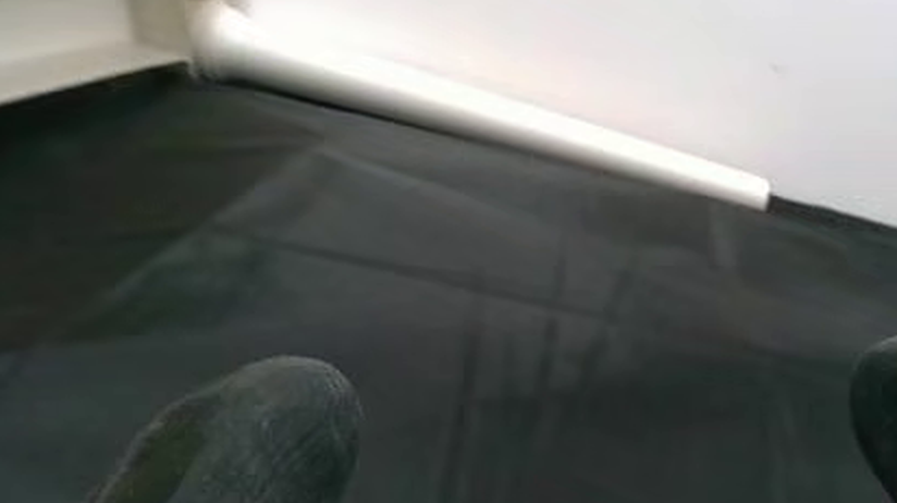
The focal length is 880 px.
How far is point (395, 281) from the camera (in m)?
0.349
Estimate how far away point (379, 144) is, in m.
0.511
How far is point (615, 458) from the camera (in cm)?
26.2
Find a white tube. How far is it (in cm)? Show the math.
Position in the image: (303, 66)
Endpoints: (195, 33), (678, 189)
Apparent size = sqrt((678 - 195)**2 + (189 - 33)**2) = 508 px
Actual size ~ 31.9 cm
Distance = focal length * actual size / apparent size = 880 * 31.9 / 508 = 55.3 cm
